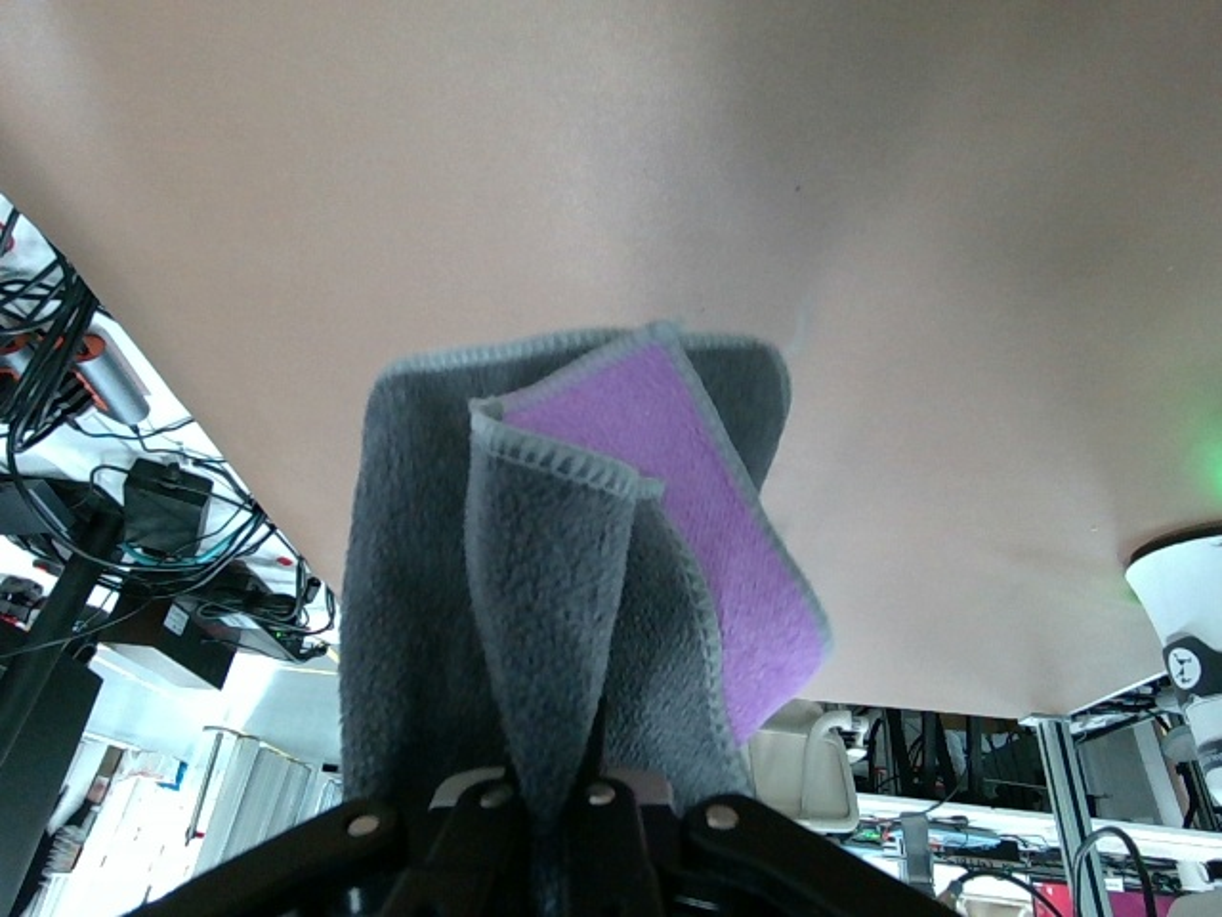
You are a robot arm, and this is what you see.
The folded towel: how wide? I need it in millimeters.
102 millimetres
